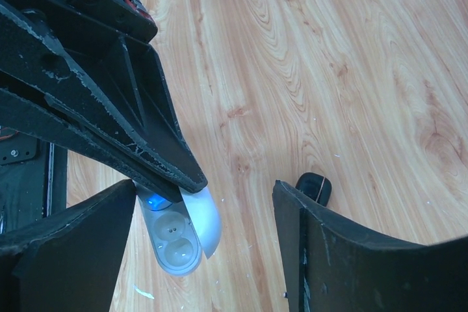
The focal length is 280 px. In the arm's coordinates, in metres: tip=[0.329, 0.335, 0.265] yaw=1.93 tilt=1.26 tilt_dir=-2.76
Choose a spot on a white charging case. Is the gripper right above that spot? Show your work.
White charging case: pixel (190, 249)
Spot straight below the gripper: (201, 188)
Gap right in the image: about -0.005 m
Gap up in the image: about -0.031 m
Image right, in the arm's axes = (cos(yaw), sin(yaw)) = (cos(1.93), sin(1.93)) = (-0.352, 0.936)
Image up, in the arm's axes = (-sin(yaw), cos(yaw)) = (-0.936, -0.352)
Move = gap right * image right + gap up * image up = -0.005 * (-0.352, 0.936) + (-0.031) * (-0.936, -0.352) = (0.031, 0.006) m
Target = tip + move = (0.329, 0.335) + (0.031, 0.006) = (0.360, 0.341) m
Distance to move = sqrt(0.031^2 + 0.006^2) = 0.032 m
Lined up (within 0.02 m)? 0.032 >= 0.02, so no
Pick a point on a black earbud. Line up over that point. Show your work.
Black earbud: pixel (312, 187)
Spot straight below the gripper: (201, 188)
Gap right in the image: about 0.119 m
Gap up in the image: about 0.057 m
Image right, in the arm's axes = (cos(yaw), sin(yaw)) = (cos(1.93), sin(1.93)) = (-0.352, 0.936)
Image up, in the arm's axes = (-sin(yaw), cos(yaw)) = (-0.936, -0.352)
Move = gap right * image right + gap up * image up = 0.119 * (-0.352, 0.936) + 0.057 * (-0.936, -0.352) = (-0.095, 0.091) m
Target = tip + move = (0.329, 0.335) + (-0.095, 0.091) = (0.234, 0.426) m
Distance to move = sqrt((-0.095)^2 + 0.091^2) = 0.132 m
Lined up before the move (within 0.02 m)? 0.132 >= 0.02, so no
